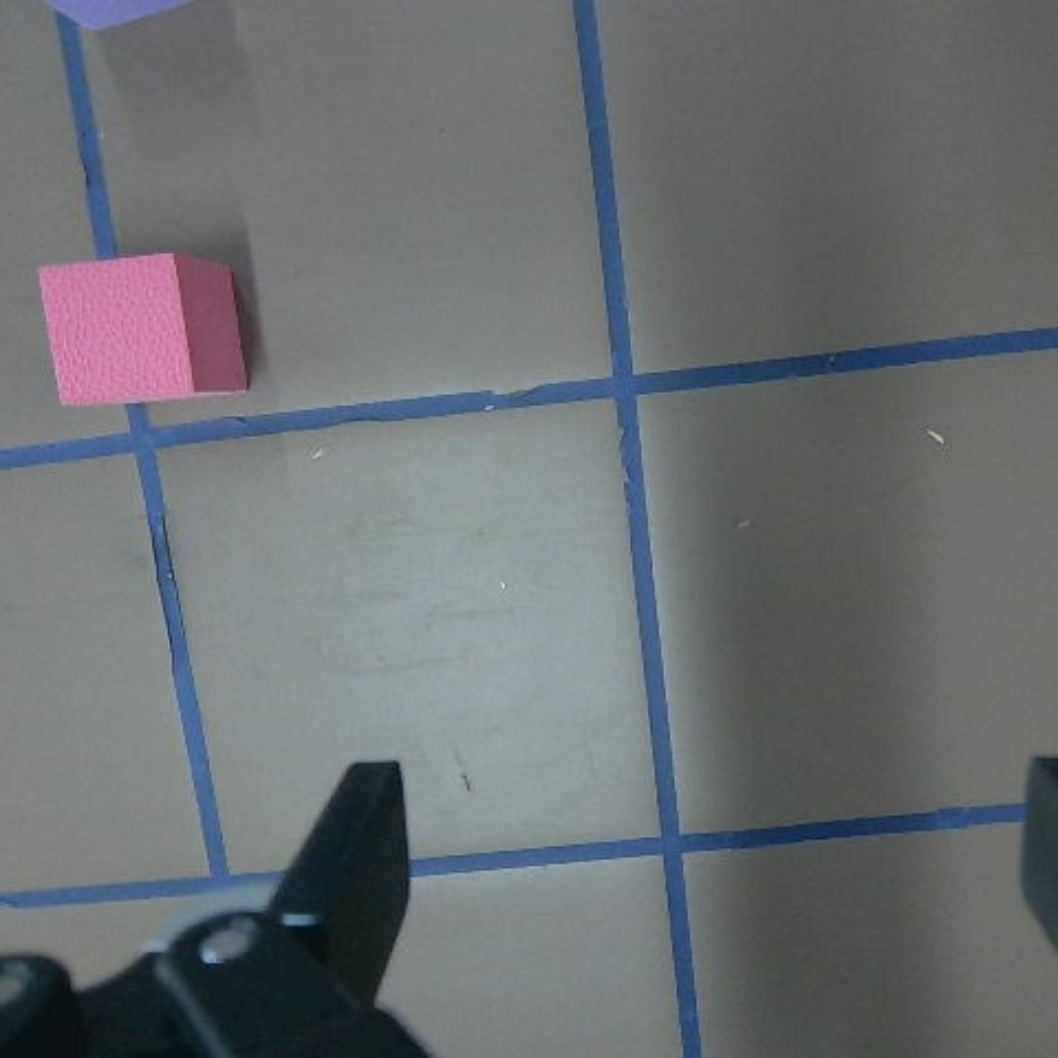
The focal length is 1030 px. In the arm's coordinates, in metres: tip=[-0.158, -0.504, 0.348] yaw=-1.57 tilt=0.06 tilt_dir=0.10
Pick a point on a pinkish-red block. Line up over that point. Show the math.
Pinkish-red block: pixel (144, 329)
Where the gripper would land: (684, 499)
Error right in the picture ≈ -0.233 m
Error up in the picture ≈ 0.084 m
Picture right, in the arm's axes = (cos(yaw), sin(yaw)) = (cos(-1.57), sin(-1.57)) = (0.001, -1.000)
Picture up, in the arm's axes = (-sin(yaw), cos(yaw)) = (1.000, 0.001)
Move = error right × picture right + error up × picture up = -0.233 × (0.001, -1.000) + 0.084 × (1.000, 0.001) = (0.084, 0.233) m
New position = tip + move = (-0.158, -0.504) + (0.084, 0.233) = (-0.074, -0.271) m
Distance to move = √(0.084² + 0.233²) = 0.248 m
Lined up before the move (within 0.02 m)? 0.248 ≥ 0.02, so no
